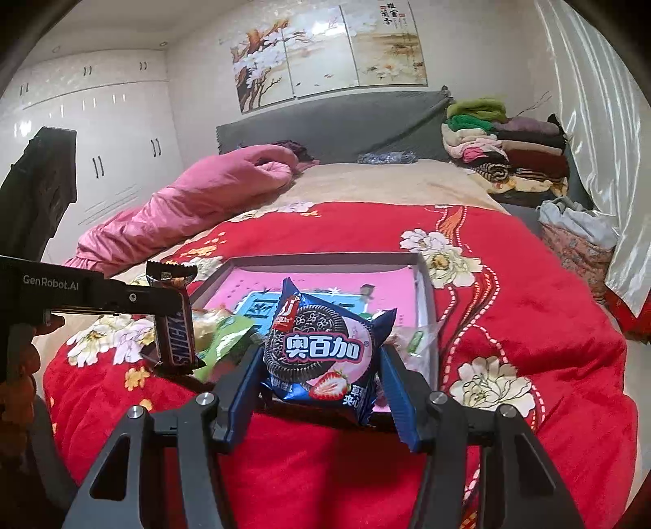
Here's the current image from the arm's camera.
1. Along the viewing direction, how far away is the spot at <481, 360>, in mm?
192 millimeters
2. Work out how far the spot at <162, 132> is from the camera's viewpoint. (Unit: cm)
202.7 centimeters
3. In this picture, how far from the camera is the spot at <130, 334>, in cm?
29.4 centimeters
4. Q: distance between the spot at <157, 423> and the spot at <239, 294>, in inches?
11.8 inches
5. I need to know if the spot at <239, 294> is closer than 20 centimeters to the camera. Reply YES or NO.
NO
